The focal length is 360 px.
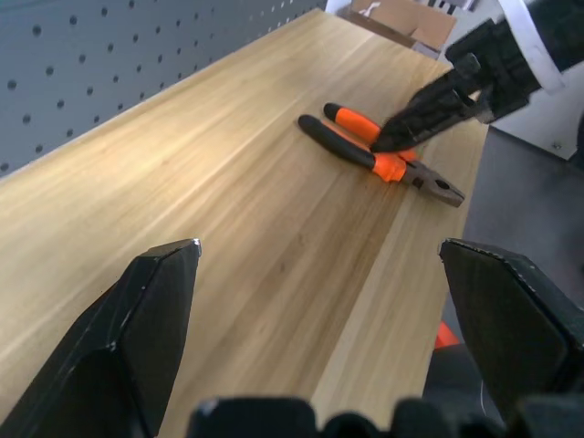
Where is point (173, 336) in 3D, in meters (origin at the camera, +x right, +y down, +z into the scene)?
(-0.027, 0.026, 0.082)

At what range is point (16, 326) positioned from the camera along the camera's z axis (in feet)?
0.586

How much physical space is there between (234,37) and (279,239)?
0.260 metres

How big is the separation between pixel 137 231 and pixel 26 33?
0.128m

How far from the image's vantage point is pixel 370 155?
30.8 centimetres

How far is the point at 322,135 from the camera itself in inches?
12.52

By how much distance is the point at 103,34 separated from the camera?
245mm

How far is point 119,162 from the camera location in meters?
0.261

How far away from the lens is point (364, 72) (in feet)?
1.447

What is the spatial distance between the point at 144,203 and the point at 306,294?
0.124 meters

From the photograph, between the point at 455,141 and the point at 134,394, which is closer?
the point at 134,394

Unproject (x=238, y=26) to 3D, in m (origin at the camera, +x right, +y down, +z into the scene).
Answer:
(-0.057, -0.208, 0.384)

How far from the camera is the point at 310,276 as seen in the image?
234mm

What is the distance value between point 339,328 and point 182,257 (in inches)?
5.79

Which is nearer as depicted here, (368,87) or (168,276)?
(168,276)

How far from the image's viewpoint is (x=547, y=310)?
6.5 centimetres

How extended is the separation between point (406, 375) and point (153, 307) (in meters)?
0.181

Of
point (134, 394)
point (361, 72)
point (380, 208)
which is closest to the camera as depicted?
point (134, 394)

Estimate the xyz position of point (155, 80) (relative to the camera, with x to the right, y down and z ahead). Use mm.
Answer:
(-119, -123, 313)

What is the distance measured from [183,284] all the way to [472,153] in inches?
14.32

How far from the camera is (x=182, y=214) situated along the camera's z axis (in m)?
0.243

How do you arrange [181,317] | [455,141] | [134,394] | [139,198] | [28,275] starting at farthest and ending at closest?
[455,141]
[139,198]
[28,275]
[181,317]
[134,394]

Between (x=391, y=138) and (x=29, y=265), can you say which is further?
(x=391, y=138)
